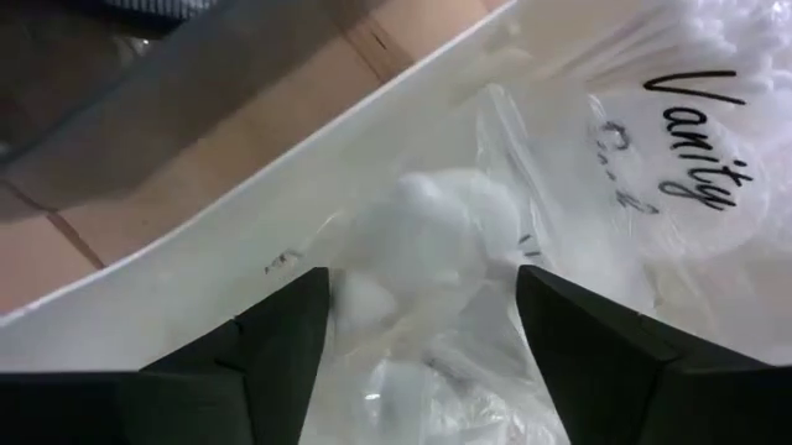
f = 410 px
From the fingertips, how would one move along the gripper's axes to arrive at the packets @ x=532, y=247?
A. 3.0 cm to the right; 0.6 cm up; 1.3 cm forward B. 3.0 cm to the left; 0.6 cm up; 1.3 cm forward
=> A
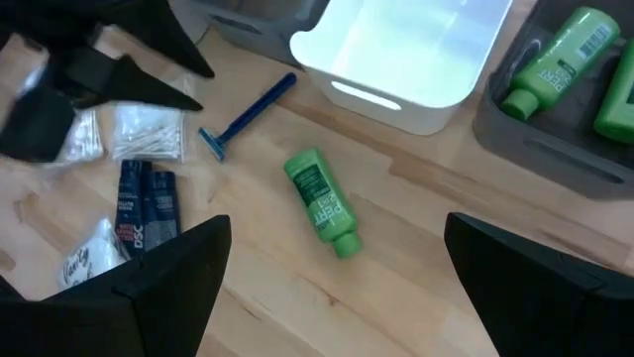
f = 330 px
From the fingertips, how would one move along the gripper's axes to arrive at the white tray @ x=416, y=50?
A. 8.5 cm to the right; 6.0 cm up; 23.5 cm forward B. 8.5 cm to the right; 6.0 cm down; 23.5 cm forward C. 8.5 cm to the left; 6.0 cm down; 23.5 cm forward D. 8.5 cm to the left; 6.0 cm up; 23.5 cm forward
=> A
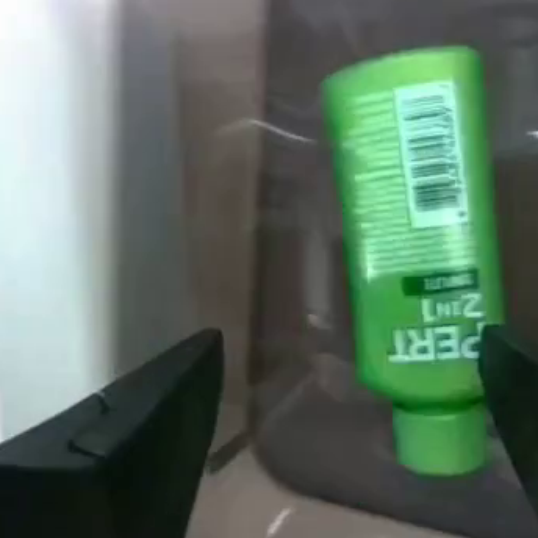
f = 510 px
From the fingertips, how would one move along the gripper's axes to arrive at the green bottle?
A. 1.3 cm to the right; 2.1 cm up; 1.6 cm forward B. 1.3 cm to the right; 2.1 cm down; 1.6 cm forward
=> A
